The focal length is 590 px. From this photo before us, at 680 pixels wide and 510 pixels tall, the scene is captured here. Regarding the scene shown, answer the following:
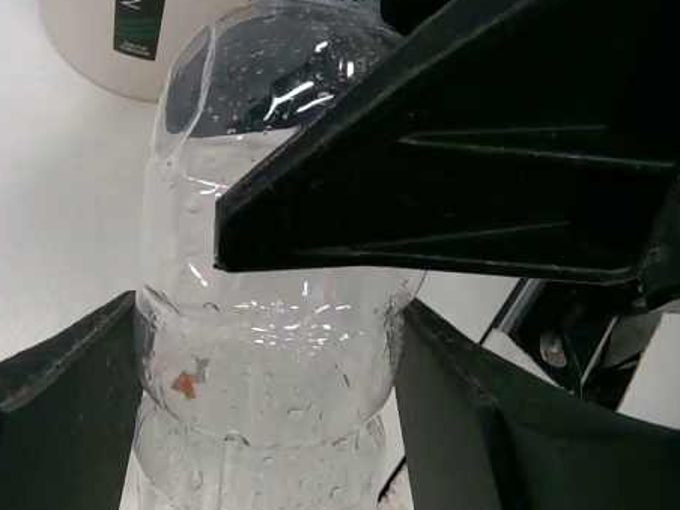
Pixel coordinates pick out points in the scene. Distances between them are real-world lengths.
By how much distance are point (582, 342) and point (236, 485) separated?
0.434 m

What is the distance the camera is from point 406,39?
0.309 feet

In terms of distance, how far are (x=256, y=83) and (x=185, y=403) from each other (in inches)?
2.74

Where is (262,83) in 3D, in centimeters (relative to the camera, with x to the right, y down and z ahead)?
(-1.5, -3.3, 11.2)

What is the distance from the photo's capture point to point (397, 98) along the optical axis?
91 mm

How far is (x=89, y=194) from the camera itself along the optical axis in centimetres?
37.8

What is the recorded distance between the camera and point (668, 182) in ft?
0.350

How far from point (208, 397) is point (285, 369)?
1.8cm

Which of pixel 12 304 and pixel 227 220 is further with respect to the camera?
pixel 12 304

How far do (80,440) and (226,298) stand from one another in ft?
0.124

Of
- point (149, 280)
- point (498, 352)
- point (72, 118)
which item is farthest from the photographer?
point (498, 352)

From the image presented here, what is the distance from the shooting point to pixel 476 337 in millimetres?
472

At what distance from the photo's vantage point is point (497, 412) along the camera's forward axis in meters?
0.078

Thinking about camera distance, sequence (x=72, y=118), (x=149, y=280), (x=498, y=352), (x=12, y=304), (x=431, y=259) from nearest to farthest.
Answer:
1. (x=431, y=259)
2. (x=149, y=280)
3. (x=12, y=304)
4. (x=72, y=118)
5. (x=498, y=352)

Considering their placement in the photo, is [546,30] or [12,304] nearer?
[546,30]

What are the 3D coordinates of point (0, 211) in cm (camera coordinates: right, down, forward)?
(-21.4, -2.7, 35.2)

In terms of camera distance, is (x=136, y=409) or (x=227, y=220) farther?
(x=136, y=409)

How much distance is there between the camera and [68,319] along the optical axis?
0.351m

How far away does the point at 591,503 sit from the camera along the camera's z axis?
0.055 metres

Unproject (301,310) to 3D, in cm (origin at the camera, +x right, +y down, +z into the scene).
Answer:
(-0.8, 1.1, 12.1)

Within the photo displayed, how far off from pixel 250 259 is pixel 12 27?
1.288 feet

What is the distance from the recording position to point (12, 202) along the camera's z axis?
35.7 centimetres

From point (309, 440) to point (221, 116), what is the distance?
0.072 meters
